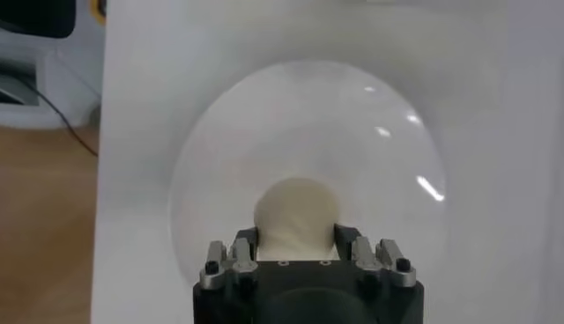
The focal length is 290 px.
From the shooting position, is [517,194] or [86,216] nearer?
[517,194]

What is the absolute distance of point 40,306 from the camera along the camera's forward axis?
1.024m

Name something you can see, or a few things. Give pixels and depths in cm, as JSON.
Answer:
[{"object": "white plate", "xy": [211, 150], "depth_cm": 29.3}]

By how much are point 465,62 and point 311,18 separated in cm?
21.5

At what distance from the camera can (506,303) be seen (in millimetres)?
418

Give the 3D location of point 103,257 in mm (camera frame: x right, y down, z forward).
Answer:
(-183, 93, 292)

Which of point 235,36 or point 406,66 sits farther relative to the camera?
point 406,66

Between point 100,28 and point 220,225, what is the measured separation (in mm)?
751

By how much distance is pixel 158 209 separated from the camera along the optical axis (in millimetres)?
301

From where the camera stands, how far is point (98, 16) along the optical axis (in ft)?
2.474

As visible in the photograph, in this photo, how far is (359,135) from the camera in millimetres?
338

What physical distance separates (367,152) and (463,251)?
0.668ft

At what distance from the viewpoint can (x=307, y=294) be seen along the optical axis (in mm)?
133

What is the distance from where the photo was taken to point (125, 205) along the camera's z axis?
294mm

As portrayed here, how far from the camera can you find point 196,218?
29.5cm

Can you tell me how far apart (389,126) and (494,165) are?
0.607 feet

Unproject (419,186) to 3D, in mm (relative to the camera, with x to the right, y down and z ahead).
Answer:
(160, 25, 347)

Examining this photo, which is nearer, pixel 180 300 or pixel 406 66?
pixel 180 300
